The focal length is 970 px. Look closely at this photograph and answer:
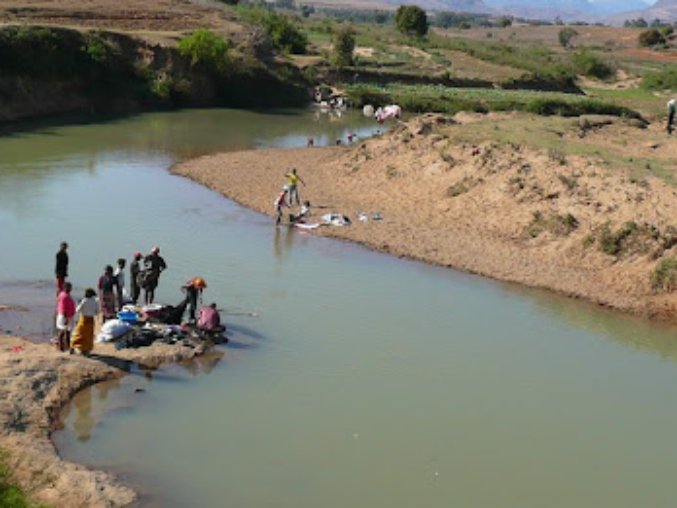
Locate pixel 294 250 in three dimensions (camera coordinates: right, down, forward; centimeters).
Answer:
(-110, -10, 2413)

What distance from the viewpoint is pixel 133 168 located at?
33.5m

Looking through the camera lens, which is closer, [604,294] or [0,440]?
[0,440]

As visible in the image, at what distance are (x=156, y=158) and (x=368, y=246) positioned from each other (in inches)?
536

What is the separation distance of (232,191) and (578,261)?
37.6 ft

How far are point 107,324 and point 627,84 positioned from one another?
59.8m

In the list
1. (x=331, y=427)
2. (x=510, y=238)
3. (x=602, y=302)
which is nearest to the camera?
(x=331, y=427)

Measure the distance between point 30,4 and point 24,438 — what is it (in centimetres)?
4536

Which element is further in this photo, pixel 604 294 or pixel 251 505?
pixel 604 294

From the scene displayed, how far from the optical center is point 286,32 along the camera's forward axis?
6146 cm

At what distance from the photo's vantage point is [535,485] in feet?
43.0

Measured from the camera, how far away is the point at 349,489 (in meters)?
12.5

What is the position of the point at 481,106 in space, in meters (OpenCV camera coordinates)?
(6.93, -7.20, 47.45)

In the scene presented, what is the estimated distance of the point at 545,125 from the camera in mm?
35726

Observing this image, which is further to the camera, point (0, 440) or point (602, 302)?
point (602, 302)

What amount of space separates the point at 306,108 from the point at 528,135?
22279 mm

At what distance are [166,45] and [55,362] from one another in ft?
121

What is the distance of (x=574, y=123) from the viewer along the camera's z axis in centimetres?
3695

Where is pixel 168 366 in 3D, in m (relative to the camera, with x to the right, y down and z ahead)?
(-2.79, 1.85, 15.87)

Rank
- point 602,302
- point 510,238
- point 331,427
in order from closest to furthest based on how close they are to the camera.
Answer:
1. point 331,427
2. point 602,302
3. point 510,238

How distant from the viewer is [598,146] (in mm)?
31283

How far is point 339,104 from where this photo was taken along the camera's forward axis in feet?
172

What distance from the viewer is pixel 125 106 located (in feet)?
151
